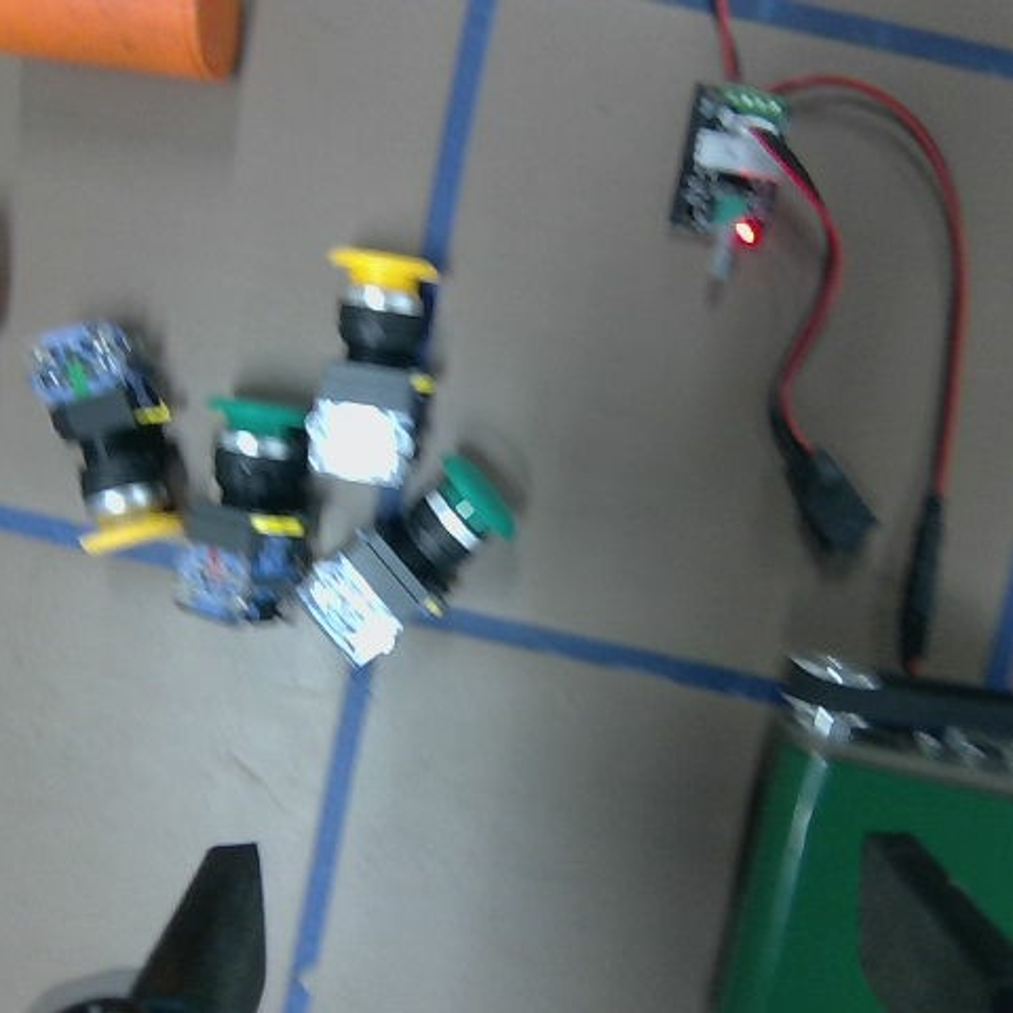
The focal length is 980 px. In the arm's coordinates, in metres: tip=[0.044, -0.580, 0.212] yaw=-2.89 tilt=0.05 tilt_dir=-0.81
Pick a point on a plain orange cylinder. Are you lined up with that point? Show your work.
Plain orange cylinder: pixel (155, 36)
Where the gripper would land: (528, 619)
Error right in the image ≈ -0.120 m
Error up in the image ≈ 0.205 m
Image right, in the arm's axes = (cos(yaw), sin(yaw)) = (cos(-2.89), sin(-2.89)) = (-0.969, -0.249)
Image up, in the arm's axes = (-sin(yaw), cos(yaw)) = (0.249, -0.969)
Move = error right * image right + error up * image up = -0.120 * (-0.969, -0.249) + 0.205 * (0.249, -0.969) = (0.167, -0.169) m
New position = tip + move = (0.044, -0.580) + (0.167, -0.169) = (0.211, -0.749) m
Length of the move = sqrt(0.167^2 + (-0.169)^2) = 0.238 m
Lined up (within 0.02 m)? 0.238 >= 0.02, so no
